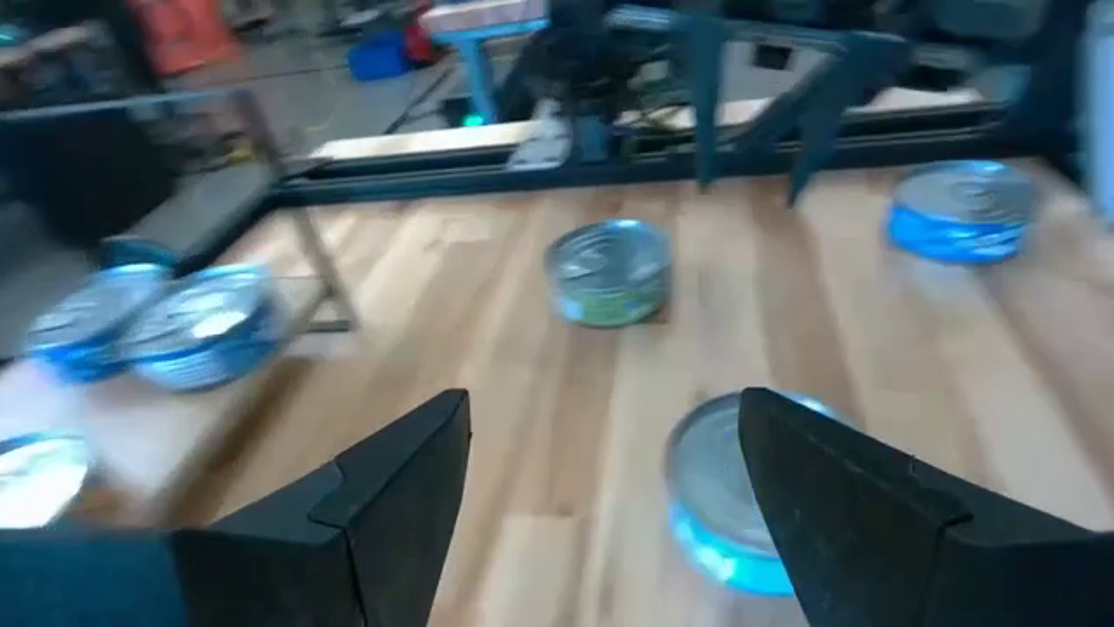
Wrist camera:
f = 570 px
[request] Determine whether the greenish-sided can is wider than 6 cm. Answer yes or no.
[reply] yes
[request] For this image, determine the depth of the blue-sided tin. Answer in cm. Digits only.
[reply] 23.1
